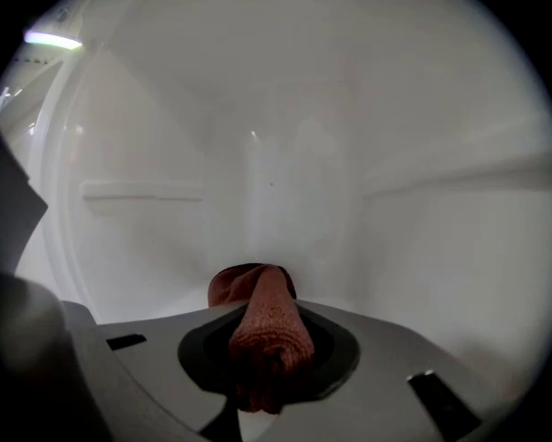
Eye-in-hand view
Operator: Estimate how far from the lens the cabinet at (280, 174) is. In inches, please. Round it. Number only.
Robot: 6
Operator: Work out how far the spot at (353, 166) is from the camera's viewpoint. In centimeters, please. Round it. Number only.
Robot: 13
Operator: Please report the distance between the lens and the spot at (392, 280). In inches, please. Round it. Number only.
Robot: 4
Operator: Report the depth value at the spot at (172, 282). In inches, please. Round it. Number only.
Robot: 5
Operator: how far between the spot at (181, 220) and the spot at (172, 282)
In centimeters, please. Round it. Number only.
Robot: 8
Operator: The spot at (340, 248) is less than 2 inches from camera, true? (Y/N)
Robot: N
